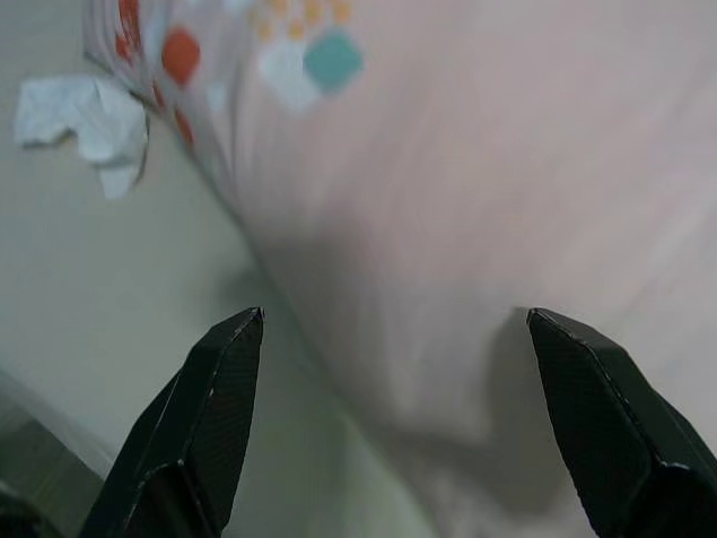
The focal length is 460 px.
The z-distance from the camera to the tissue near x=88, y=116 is 35.7 centimeters.
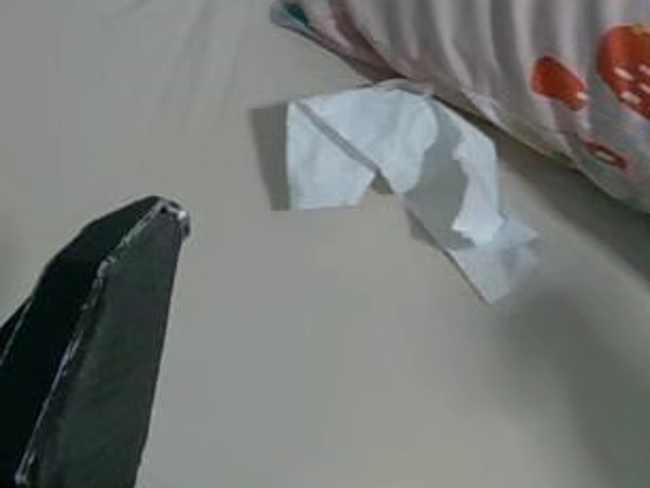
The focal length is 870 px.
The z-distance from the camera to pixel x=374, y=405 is 38.5 centimeters.
